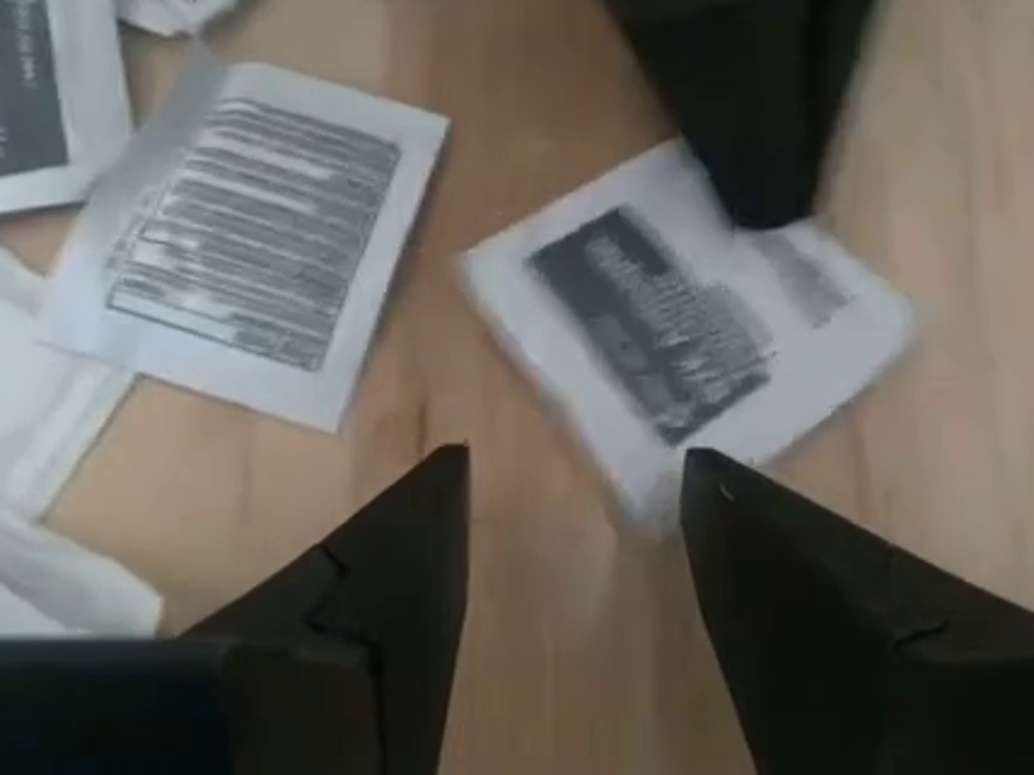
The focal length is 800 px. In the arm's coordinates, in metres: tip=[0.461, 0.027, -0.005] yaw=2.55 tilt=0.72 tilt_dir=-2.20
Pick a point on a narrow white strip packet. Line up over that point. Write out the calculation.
Narrow white strip packet: at (230, 254)
Spot straight below the gripper: (596, 477)
Offset right in the picture: about -0.055 m
Offset up in the picture: about 0.034 m
Picture right, in the arm's axes = (cos(yaw), sin(yaw)) = (cos(2.55), sin(2.55)) = (-0.830, 0.558)
Picture up, in the arm's axes = (-sin(yaw), cos(yaw)) = (-0.558, -0.830)
Move = offset right * picture right + offset up * picture up = -0.055 * (-0.830, 0.558) + 0.034 * (-0.558, -0.830) = (0.027, -0.059) m
Goal = tip + move = (0.461, 0.027) + (0.027, -0.059) = (0.488, -0.032) m
Distance to move = sqrt(0.027^2 + (-0.059)^2) = 0.065 m
Lined up to begin with (within 0.02 m)? 0.065 >= 0.02, so no
